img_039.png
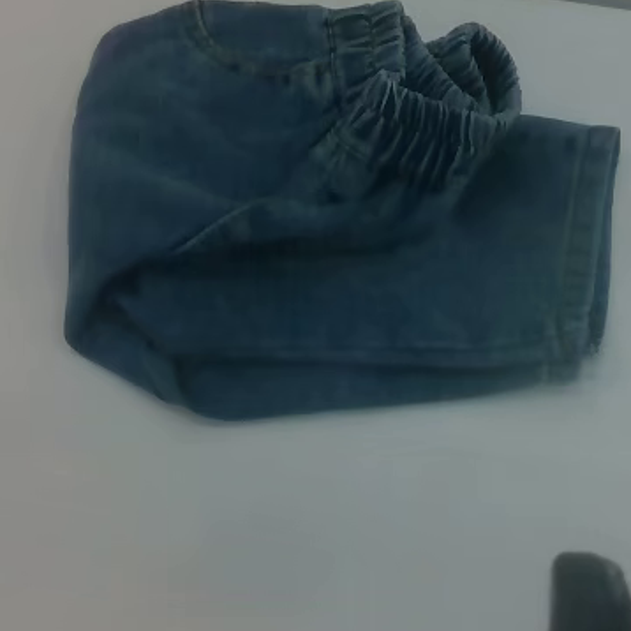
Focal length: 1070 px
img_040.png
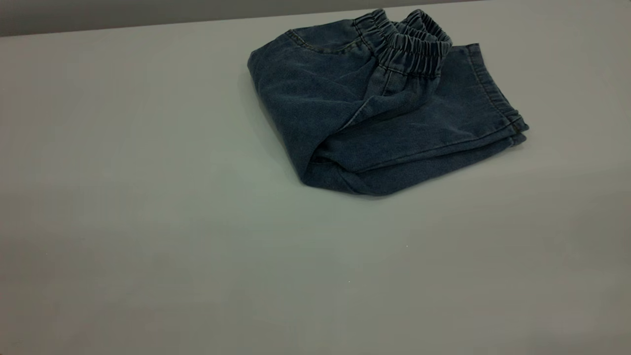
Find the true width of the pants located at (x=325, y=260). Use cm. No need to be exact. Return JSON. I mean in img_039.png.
{"answer_cm": 29}
